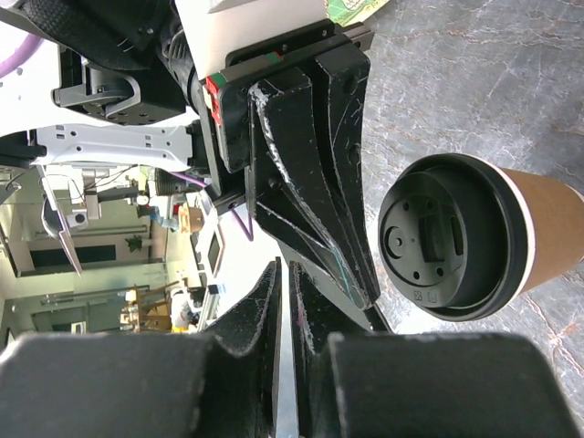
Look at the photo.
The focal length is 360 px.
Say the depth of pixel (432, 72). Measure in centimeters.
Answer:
30.5 centimeters.
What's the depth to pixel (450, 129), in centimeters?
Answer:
29.3 centimeters.
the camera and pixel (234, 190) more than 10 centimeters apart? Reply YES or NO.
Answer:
YES.
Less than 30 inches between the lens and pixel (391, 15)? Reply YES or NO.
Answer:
YES.
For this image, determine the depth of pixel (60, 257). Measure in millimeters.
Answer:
4772 millimeters.
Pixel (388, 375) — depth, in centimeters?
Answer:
3.7 centimeters.
